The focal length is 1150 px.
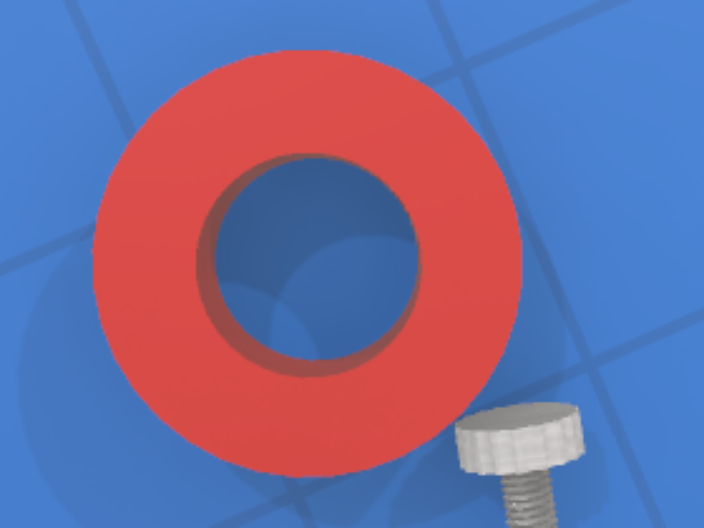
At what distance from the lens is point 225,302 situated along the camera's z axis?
18.3cm

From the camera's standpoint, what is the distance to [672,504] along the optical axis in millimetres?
183

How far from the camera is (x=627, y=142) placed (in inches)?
7.10

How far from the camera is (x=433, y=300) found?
0.536 ft

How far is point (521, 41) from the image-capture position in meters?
0.18

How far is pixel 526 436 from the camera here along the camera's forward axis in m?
0.16

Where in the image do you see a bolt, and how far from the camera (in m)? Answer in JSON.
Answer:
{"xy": [521, 458], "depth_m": 0.164}

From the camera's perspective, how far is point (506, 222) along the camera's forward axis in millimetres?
162
